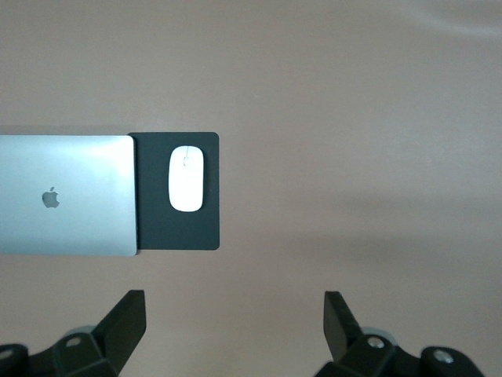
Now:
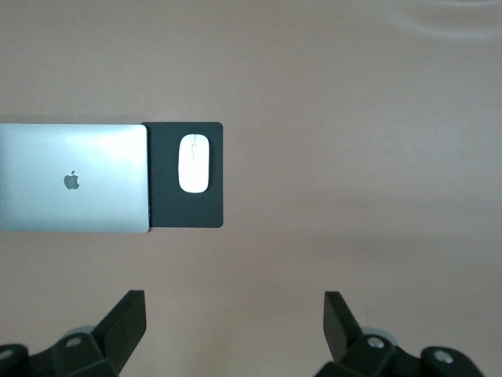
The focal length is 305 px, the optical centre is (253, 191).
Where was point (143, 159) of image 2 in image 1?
[129, 173]
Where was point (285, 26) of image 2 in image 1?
[289, 24]
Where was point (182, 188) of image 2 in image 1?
[173, 205]
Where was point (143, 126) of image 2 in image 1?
[130, 137]
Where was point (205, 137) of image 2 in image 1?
[199, 149]
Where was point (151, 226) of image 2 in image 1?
[140, 248]
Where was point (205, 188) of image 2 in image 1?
[199, 206]
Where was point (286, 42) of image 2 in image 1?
[290, 42]
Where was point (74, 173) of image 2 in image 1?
[53, 189]
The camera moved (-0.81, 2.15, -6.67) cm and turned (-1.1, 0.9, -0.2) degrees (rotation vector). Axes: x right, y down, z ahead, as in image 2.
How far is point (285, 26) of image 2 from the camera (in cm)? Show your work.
Match in image 1: (289, 24)
Lens distortion: small
Corrected for the turn = (289, 24) rotated by (1.1, -0.9, 0.2) degrees = (285, 17)
Parallax in y = 17 − 26 = -9 px, too small to triangulate
Estimated depth ≈ 57.2 cm
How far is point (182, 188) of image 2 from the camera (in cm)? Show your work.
Match in image 1: (173, 205)
Lens distortion: small
Corrected for the turn = (173, 205) rotated by (1.1, -0.9, 0.2) degrees = (168, 199)
Parallax in x = 168 − 182 = -14 px
Pixels from centre = 168 − 253 = -85 px
Depth = (focal length × move right − pixels from centre × move ahead) / parallax = (305 × (-0.81) − (-85) × (-6.67)) / (-14) = (-247.05 − 566.95) / (-14) = -814 / (-14) = 58.1 cm
